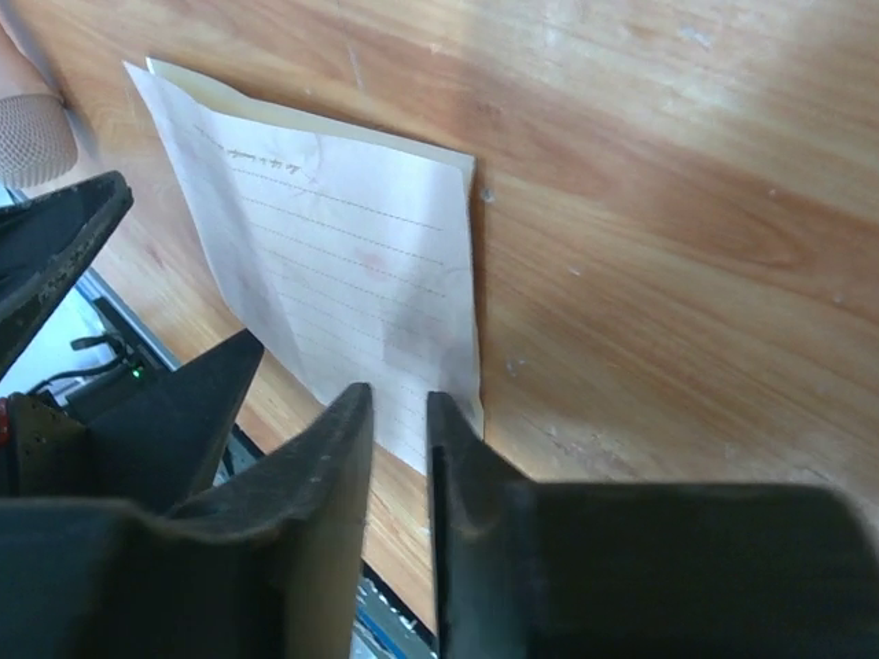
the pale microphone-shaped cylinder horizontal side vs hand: Left.
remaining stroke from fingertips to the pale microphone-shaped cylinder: 15 centimetres.
